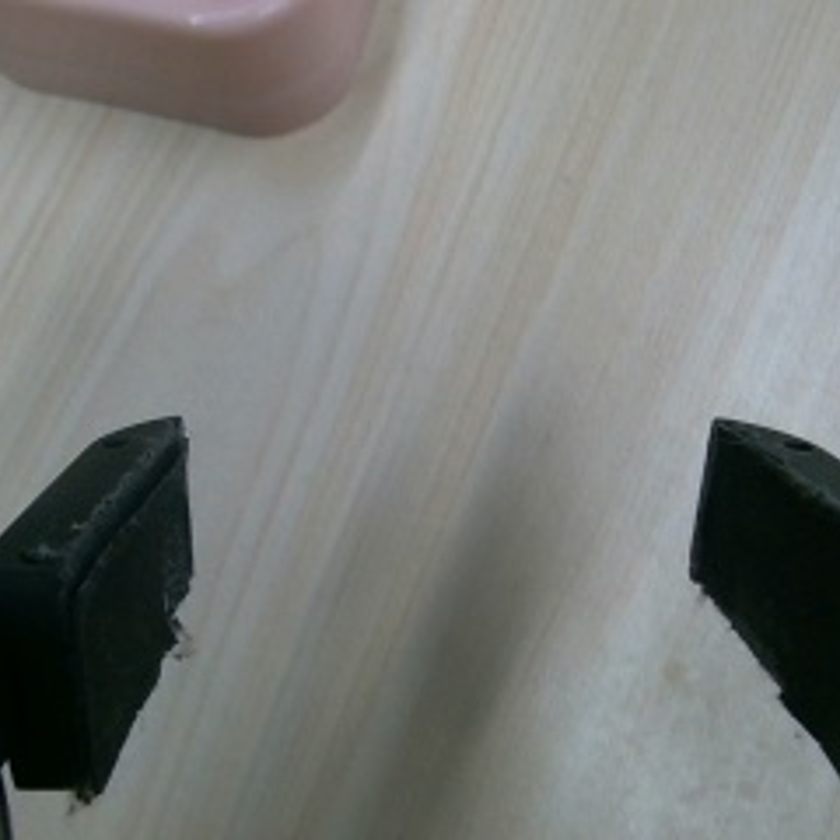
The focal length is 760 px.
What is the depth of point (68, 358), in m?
0.157
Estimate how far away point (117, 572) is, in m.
0.074
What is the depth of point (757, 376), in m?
0.148
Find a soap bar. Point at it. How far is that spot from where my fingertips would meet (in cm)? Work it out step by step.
Where the fingertips would meet: at (443, 470), depth ≈ 11.4 cm
Soap bar: at (236, 64), depth ≈ 13.8 cm
Ahead = object depth - fingertip depth = 13.8 - 11.4 = 2.4 cm
Right of the fingertips ≈ -3.6 cm
Down from the fingertips ≈ -7.2 cm
Distance = √(ahead² + right² + down²) = √(2.4² + (-3.6)² + (-7.2)²) = 8.4 cm
